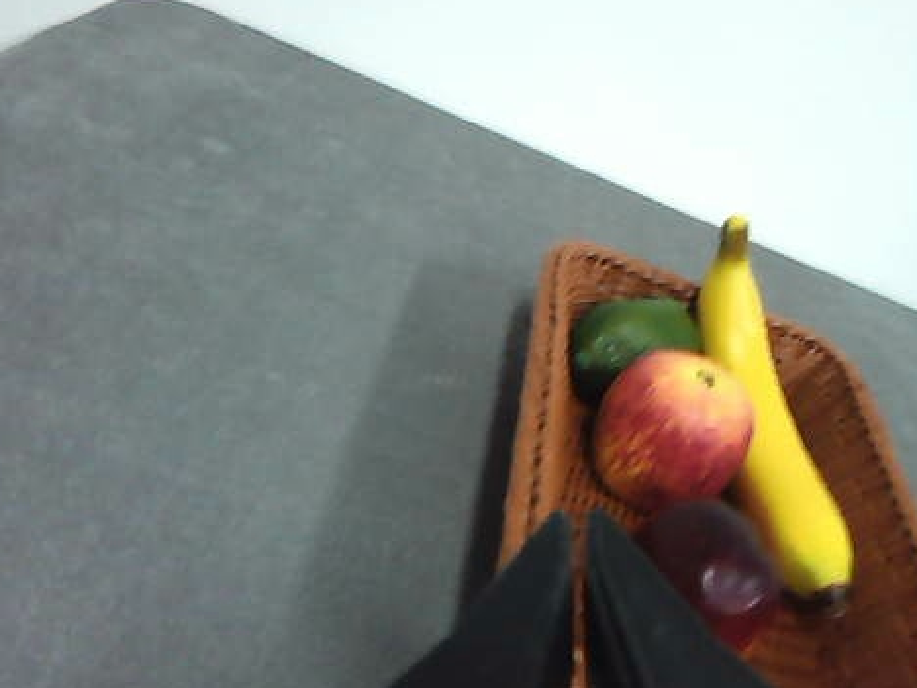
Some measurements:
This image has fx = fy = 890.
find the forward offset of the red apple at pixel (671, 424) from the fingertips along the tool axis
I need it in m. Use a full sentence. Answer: The fingertips would draw level with the red apple at pixel (671, 424) after a forward move of 0.237 m.
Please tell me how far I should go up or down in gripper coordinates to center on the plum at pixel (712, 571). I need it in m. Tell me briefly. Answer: Shift 0.124 m down.
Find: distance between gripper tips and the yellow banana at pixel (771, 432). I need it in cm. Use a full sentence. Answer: The separation between the fingertips and the yellow banana at pixel (771, 432) measures 33.0 cm.
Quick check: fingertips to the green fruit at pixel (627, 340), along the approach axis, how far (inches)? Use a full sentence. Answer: The green fruit at pixel (627, 340) lies ahead of the gripper tips, along the gripper axis, by 12.1 in.
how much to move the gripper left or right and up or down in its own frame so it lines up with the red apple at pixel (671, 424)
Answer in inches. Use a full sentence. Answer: It's 1.5 in right and 4.1 in down in the gripper's frame.
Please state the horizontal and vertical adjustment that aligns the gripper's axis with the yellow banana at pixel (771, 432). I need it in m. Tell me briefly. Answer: Move 0.093 m right and 0.133 m down.
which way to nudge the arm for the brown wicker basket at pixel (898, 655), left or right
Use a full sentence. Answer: To bring the tool in line with the brown wicker basket at pixel (898, 655), nudge it right.
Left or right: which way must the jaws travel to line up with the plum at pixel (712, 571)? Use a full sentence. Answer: To line up with the plum at pixel (712, 571), the gripper must shift right.
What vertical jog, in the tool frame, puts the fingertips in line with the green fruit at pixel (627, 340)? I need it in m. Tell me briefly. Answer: It's 0.093 m down.
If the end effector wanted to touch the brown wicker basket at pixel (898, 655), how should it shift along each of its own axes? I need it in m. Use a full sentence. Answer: It's 0.129 m right, 0.183 m down and 0.188 m forward in the gripper's frame.
